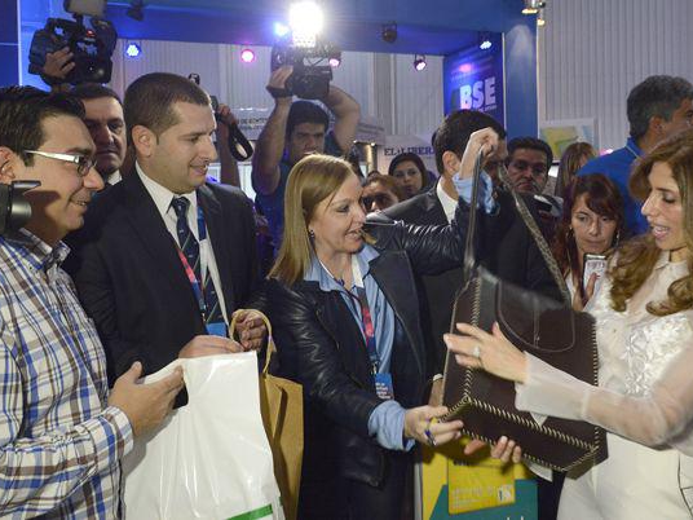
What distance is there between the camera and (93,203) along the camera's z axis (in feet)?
8.76

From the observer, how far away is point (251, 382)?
2038mm

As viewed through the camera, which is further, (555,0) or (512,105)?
(555,0)

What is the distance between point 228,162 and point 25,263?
3277 mm

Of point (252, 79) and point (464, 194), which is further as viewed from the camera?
point (252, 79)

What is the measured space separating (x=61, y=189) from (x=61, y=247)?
0.14 metres

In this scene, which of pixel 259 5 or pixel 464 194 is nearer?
pixel 464 194

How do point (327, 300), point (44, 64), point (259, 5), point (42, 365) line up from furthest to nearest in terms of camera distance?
point (259, 5), point (44, 64), point (327, 300), point (42, 365)

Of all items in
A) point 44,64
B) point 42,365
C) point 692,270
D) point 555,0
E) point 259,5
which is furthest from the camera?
point 555,0

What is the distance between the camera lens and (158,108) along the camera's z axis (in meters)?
2.69

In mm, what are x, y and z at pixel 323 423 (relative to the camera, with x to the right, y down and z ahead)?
(-72, 521, 2643)

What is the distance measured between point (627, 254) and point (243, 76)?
16.3m

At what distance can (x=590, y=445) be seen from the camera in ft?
6.67

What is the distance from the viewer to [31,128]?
73.0 inches

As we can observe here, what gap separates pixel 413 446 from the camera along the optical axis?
2.49 metres

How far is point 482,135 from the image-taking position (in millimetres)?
2661

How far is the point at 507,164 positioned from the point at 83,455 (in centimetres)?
392

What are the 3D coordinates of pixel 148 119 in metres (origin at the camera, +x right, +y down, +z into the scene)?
(-0.64, -0.45, 2.69)

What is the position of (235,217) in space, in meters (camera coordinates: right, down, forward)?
(-0.38, -0.14, 2.87)

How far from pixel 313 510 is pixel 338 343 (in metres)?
0.60

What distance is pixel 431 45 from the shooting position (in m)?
8.55

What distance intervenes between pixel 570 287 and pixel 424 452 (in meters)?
1.30

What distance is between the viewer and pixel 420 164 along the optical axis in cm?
669
